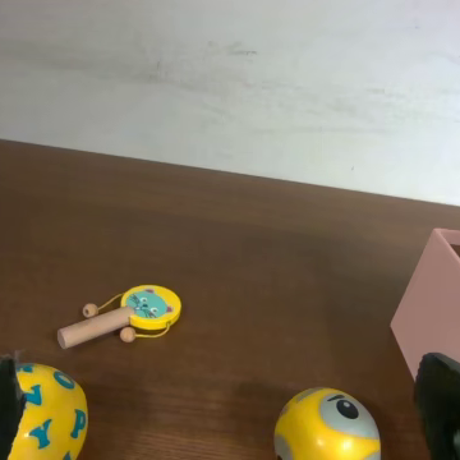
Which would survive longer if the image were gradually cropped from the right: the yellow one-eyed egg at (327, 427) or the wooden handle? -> the wooden handle
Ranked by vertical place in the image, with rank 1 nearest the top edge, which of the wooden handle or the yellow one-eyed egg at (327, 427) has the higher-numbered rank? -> the yellow one-eyed egg
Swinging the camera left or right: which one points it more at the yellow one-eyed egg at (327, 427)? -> right
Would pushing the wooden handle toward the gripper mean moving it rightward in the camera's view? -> yes
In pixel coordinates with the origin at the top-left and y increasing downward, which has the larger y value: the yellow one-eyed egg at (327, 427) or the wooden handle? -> the yellow one-eyed egg
